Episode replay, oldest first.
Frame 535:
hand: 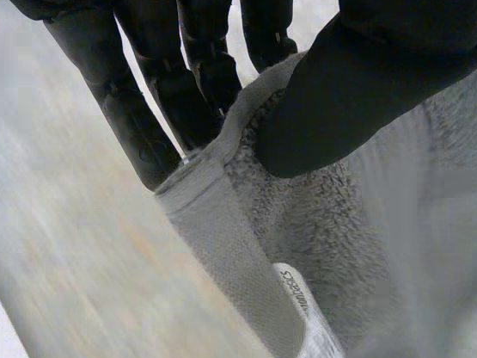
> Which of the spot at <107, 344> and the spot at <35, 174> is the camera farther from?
the spot at <35, 174>
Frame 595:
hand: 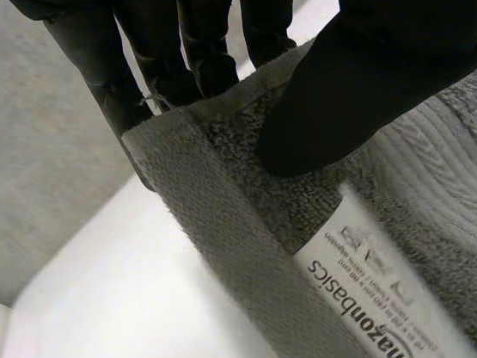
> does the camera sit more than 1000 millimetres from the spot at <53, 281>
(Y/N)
N
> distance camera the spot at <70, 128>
543 millimetres
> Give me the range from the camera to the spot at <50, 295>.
471 millimetres
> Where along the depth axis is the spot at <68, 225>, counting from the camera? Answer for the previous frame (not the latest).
582 millimetres
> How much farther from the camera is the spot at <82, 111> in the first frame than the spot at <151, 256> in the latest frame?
285 millimetres
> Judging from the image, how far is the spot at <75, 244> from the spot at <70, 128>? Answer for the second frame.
185 millimetres
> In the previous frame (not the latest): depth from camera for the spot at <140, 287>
535 millimetres
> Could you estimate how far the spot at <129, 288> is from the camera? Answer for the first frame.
536 millimetres
